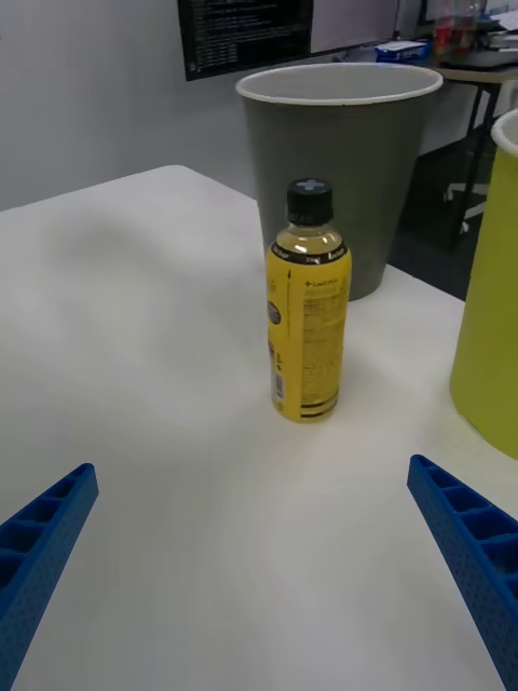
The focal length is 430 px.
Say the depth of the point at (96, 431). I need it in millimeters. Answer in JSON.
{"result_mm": 393}
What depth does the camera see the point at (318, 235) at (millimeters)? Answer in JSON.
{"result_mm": 288}
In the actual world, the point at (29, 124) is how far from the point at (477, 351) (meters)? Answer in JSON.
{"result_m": 1.631}
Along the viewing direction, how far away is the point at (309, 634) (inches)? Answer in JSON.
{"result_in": 10.4}
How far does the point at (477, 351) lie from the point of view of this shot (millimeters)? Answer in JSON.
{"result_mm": 342}
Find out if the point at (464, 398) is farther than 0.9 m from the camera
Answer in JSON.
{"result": false}
